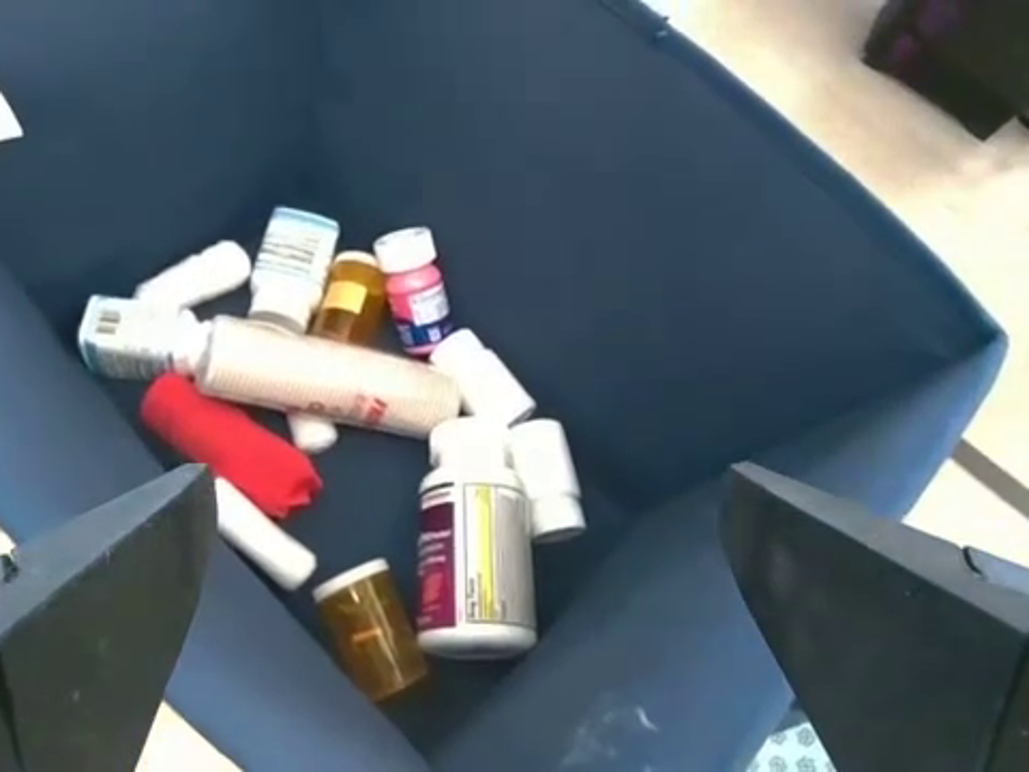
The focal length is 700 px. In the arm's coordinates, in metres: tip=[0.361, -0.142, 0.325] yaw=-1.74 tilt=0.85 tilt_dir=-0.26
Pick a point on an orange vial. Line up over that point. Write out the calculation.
Orange vial: pixel (376, 625)
Spot straight below the gripper: (383, 679)
Error right in the image ~ -0.005 m
Error up in the image ~ 0.028 m
Image right, in the arm's axes = (cos(yaw), sin(yaw)) = (cos(-1.74), sin(-1.74)) = (-0.168, -0.986)
Image up, in the arm's axes = (-sin(yaw), cos(yaw)) = (0.986, -0.168)
Move = error right * image right + error up * image up = -0.005 * (-0.168, -0.986) + 0.028 * (0.986, -0.168) = (0.028, 0.000) m
New position = tip + move = (0.361, -0.142) + (0.028, 0.000) = (0.389, -0.142) m
Length of the move = sqrt(0.028**2 + 0.000**2) = 0.028 m
Lined up before the move (within 0.02 m)? 0.028 >= 0.02, so no
